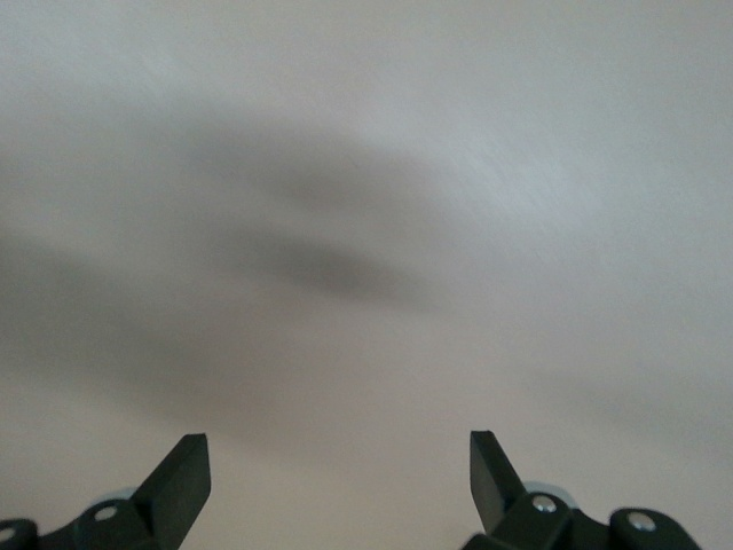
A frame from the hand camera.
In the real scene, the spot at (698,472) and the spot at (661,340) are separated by 0.124 m, point to point.
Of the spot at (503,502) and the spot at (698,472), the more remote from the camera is the spot at (698,472).
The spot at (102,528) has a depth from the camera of 0.097 m.
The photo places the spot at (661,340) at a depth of 0.342 m.
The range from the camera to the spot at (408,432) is 0.387 m.
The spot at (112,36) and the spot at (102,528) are 0.357 m apart.
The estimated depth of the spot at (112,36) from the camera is 0.329 m.
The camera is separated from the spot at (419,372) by 0.372 m.
